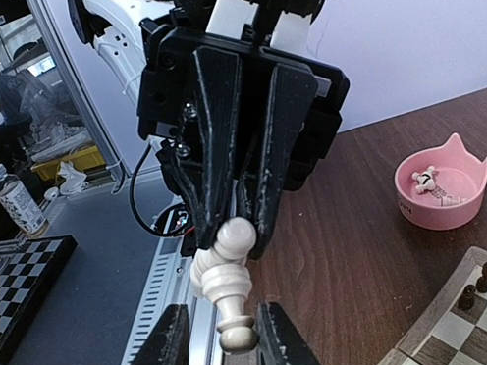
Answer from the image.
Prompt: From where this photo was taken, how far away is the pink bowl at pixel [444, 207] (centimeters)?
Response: Around 31.8 cm.

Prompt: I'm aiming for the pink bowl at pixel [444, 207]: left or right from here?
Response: Right.

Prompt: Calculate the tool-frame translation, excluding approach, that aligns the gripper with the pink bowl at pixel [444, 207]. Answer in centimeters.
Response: Right by 25.8 cm, then down by 11.1 cm.

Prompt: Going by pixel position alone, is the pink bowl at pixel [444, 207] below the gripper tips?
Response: No.

